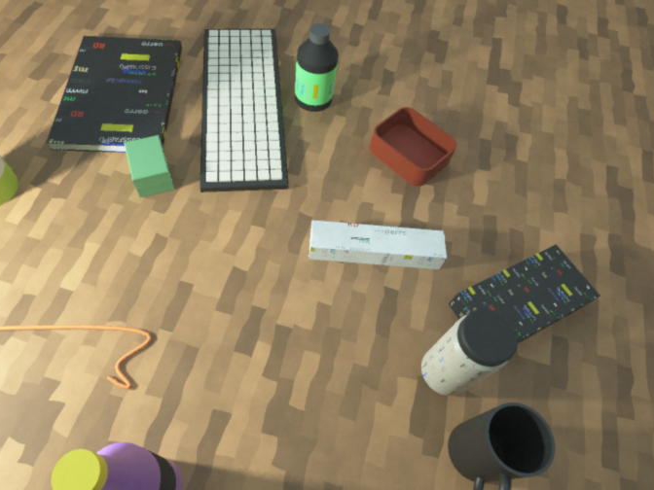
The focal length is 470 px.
the block at (148, 166) distance from viewpoint = 0.648 meters
direct distance the box at (377, 245)–the block at (148, 166) = 0.336 meters
the box at (377, 245) depth (from camera) = 0.632 meters
